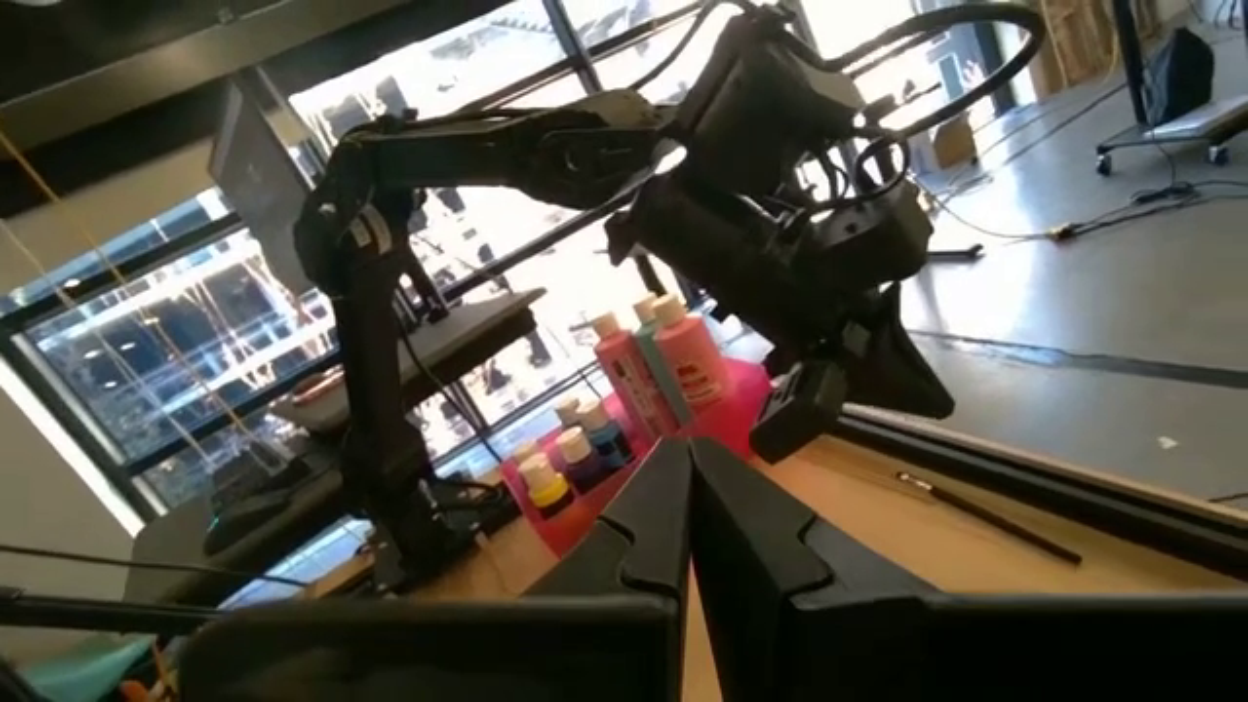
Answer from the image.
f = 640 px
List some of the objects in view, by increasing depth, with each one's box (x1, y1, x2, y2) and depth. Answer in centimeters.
1. dark blue paint bottle: [556, 427, 612, 495]; 56.0 cm
2. dark blue paint bottle: [579, 400, 634, 472]; 60.0 cm
3. teal paint bottle: [634, 294, 692, 427]; 60.2 cm
4. pink paint bottle: [593, 312, 679, 437]; 62.9 cm
5. computer monitor: [209, 84, 314, 296]; 108.7 cm
6. cardboard box: [911, 113, 977, 174]; 418.1 cm

